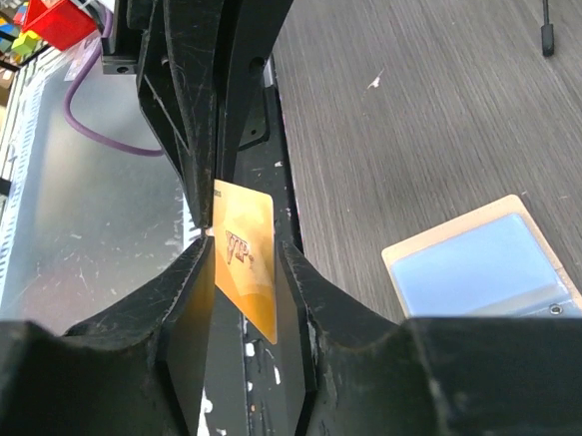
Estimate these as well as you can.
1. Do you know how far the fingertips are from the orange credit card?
Around 2.3 centimetres.
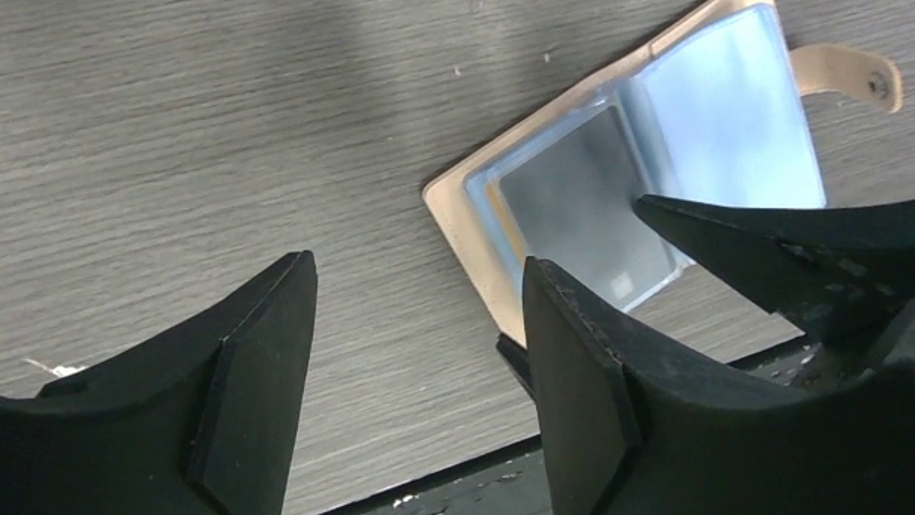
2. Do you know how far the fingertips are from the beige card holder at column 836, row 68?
Around 20.9 centimetres.
